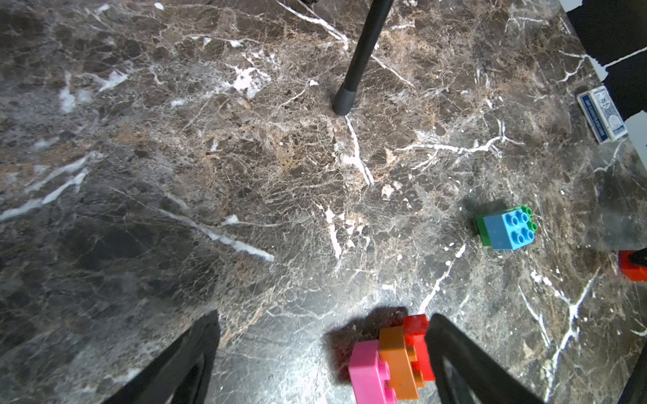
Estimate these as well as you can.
Q: Estimate depth: the point at 456,44.
[A] 31.8 centimetres [B] 69.0 centimetres
A: A
Q: How far is the point at 313,320 from me, looking through this camera?
[A] 35.7 centimetres [B] 17.4 centimetres
A: B
Q: From where this photo was taken, how far away is the point at 199,369?
[A] 1.1 centimetres [B] 2.2 centimetres [C] 4.3 centimetres [D] 8.3 centimetres
A: D
Q: Is the point at 234,325 nearer to the point the photo was taken from than the point at 386,94?
[A] Yes [B] No
A: A
Q: quick check: the point at 505,297 or the point at 352,96 closer to cam?
[A] the point at 505,297 [B] the point at 352,96
A: B
